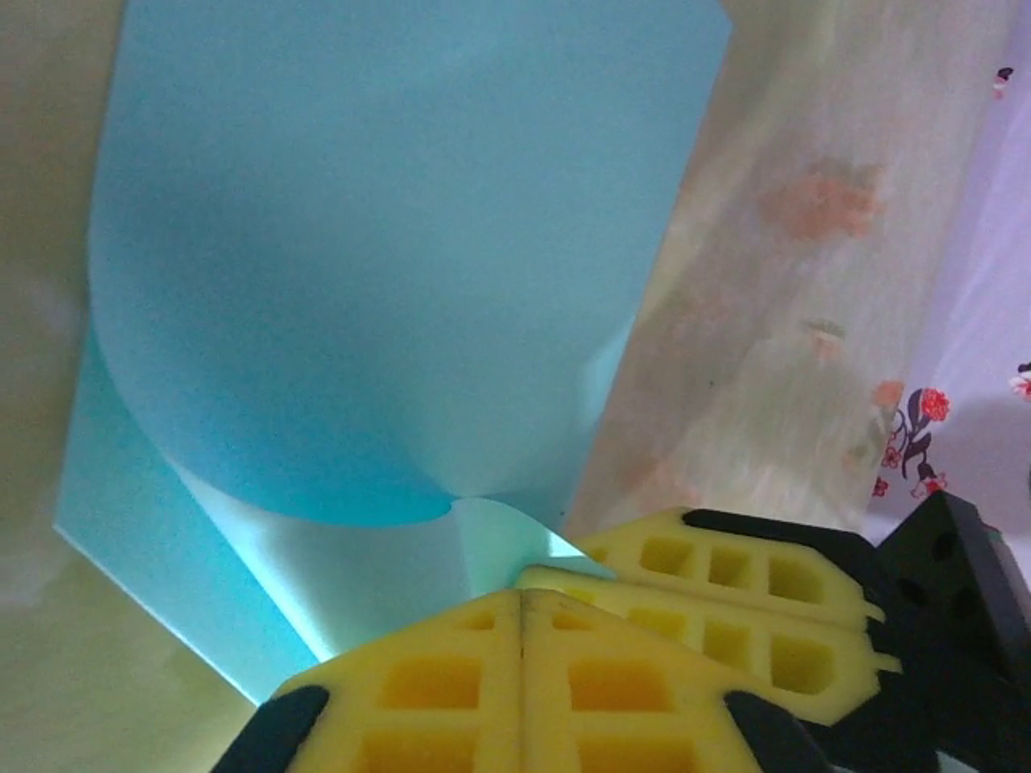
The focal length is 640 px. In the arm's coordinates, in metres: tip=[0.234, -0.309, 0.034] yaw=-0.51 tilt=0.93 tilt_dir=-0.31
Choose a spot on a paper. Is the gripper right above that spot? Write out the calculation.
Paper: at (389, 242)
Where the gripper would land: (426, 535)
Offset right in the image ≈ -0.005 m
Offset up in the image ≈ 0.049 m
Image right, in the arm's axes = (cos(yaw), sin(yaw)) = (cos(-0.51), sin(-0.51)) = (0.873, -0.488)
Image up, in the arm's axes = (-sin(yaw), cos(yaw)) = (0.488, 0.873)
Move = offset right × image right + offset up × image up = -0.005 × (0.873, -0.488) + 0.049 × (0.488, 0.873) = (0.020, 0.045) m
Target = tip + move = (0.234, -0.309) + (0.020, 0.045) = (0.254, -0.264) m
Distance to move = √(0.020² + 0.045²) = 0.049 m
Lined up (within 0.02 m)? 0.049 ≥ 0.02, so no
